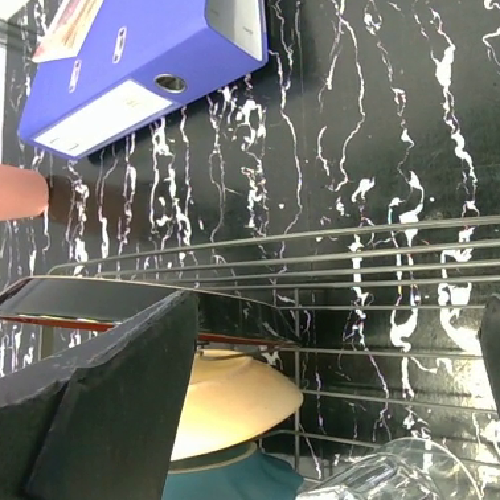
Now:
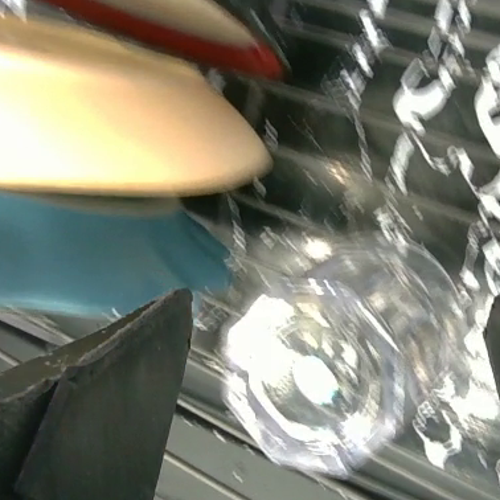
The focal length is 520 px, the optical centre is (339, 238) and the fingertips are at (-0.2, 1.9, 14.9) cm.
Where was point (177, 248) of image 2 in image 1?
[251, 483]
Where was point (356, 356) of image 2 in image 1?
out of view
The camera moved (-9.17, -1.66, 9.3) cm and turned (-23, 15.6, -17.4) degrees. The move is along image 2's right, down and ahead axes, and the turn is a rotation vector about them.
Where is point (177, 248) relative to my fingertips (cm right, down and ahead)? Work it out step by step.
Same point in image 1: (251, 483)
Lens distortion: small
Corrected for the turn = (251, 483) rotated by (23, -15.6, 17.4) degrees = (69, 214)
Shift in x = 69 − 177 = -108 px
Pixels from centre = 69 − 339 = -270 px
Depth = (focal length × move right − pixels from centre × move ahead) ÷ shift = (520 × (-9.17) − (-270) × 9.3) ÷ (-108) = (-4768.4 − (-2511)) ÷ (-108) = -2257.4 ÷ (-108) = 20.9 cm
Right of the camera = (x − centre x) × depth ÷ focal length = (177 − 339) × 20.9 ÷ 520 = -6.5 cm
Down from the camera = (y − centre y) × depth ÷ focal length = (248 − 238) × 20.9 ÷ 520 = 0.4 cm
From the fingertips = (right, down, depth) − fingertips = (-6.5, 0.4, 20.9) − (-0.2, 1.9, 14.9) = (-6.3, -1.5, 6.0) cm
Between the fingers? no
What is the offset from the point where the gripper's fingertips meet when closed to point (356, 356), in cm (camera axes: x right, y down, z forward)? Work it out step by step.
Same point in image 1: out of view, so can't triangulate
Depth ≈ 16.8 cm
Right of the camera = (x − centre x) × depth ÷ focal length = (356 − 339) × 16.8 ÷ 520 = 0.5 cm
Down from the camera = (y − centre y) × depth ÷ focal length = (356 − 238) × 16.8 ÷ 520 = 3.8 cm
From the fingertips = (right, down, depth) − fingertips = (0.5, 3.8, 16.8) − (-0.2, 1.9, 14.9) = (0.7, 1.9, 1.9) cm
Between the fingers? no
